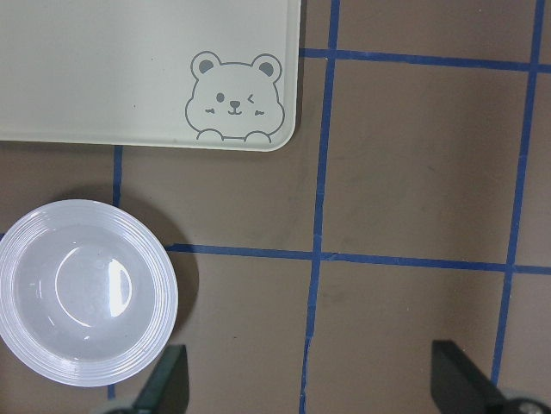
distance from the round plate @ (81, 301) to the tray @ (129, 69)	28.2 centimetres.
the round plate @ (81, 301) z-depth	48.6 centimetres.
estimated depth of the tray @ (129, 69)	46.1 centimetres.
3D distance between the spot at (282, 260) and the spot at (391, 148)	18.5 centimetres.
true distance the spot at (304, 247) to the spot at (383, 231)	9.8 centimetres.
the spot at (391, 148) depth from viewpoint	47.3 centimetres.
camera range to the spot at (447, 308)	49.5 centimetres.
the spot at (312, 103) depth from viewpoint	46.7 centimetres.
